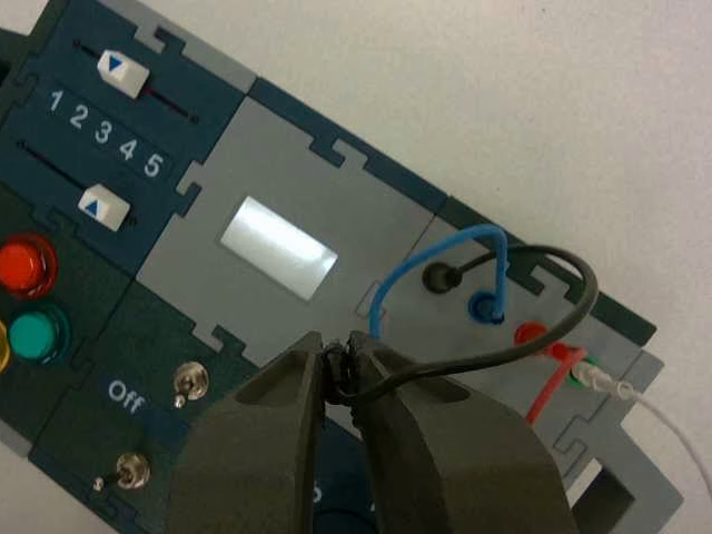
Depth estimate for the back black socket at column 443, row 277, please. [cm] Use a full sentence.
The back black socket at column 443, row 277 has a depth from the camera of 20.2 centimeters.

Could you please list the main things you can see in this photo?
Modular panel, sliders, buttons, toggle switches, coloured cables, gripper jaws

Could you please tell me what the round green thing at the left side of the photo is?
A green push button

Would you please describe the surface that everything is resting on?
Everything is resting on a plain, pale, off-white surface.

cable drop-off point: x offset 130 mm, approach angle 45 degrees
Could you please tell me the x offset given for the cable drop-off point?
The x offset given for the cable drop-off point is 130 mm.

